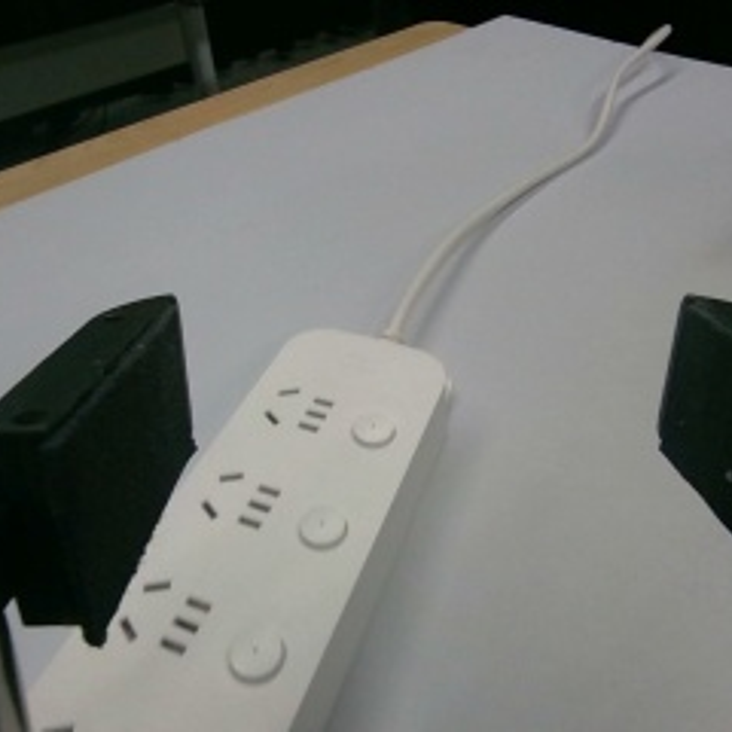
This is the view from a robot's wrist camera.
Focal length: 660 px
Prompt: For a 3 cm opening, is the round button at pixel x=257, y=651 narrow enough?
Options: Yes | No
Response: Yes

